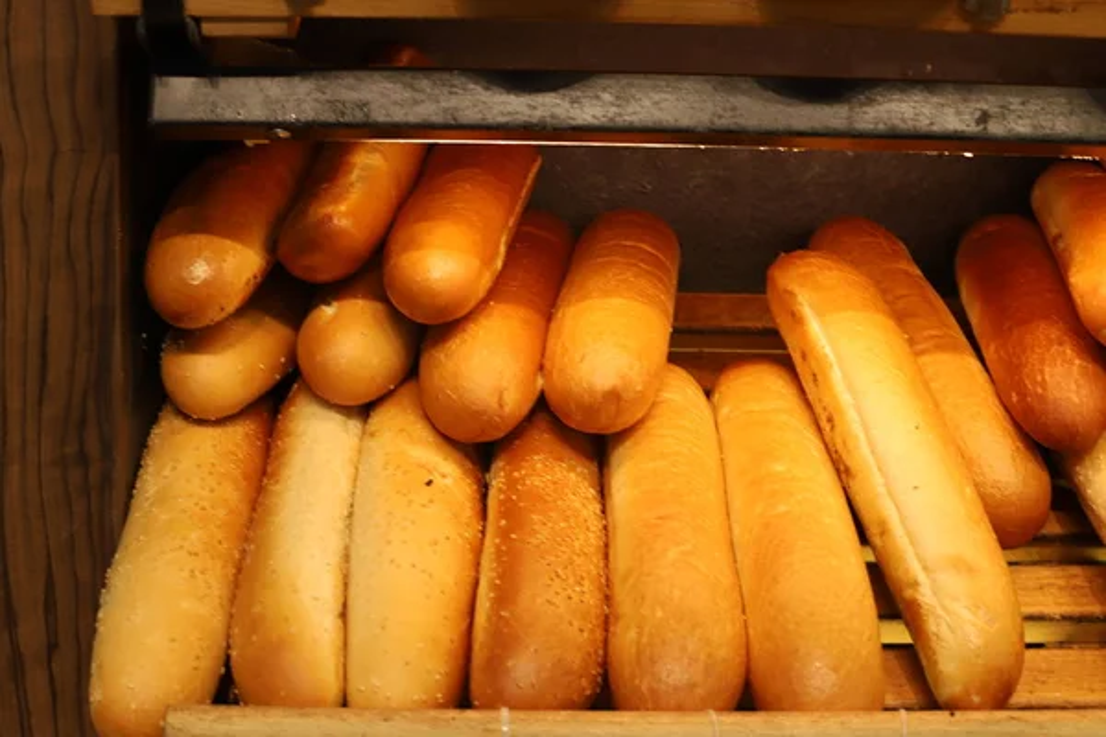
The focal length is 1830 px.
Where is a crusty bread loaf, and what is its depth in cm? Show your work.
Location: (902, 479)
Opposite edges: (806, 251), (1001, 704)
Size in pixels = √((1001 − 806)² + (704 − 251)²) = 493 px
Actual size ≈ 26.0 cm
Distance from the camera = focal length × actual size ÷ size in pixels = 1830 × 26.0 ÷ 493 = 96.5 cm
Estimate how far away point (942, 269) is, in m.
1.233
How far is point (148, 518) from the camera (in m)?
0.970
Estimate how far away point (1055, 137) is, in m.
0.897
